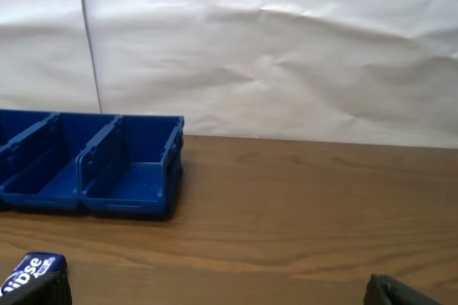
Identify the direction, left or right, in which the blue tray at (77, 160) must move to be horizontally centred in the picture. right
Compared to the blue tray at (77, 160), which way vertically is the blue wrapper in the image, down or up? down
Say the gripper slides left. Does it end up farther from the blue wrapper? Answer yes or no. No.
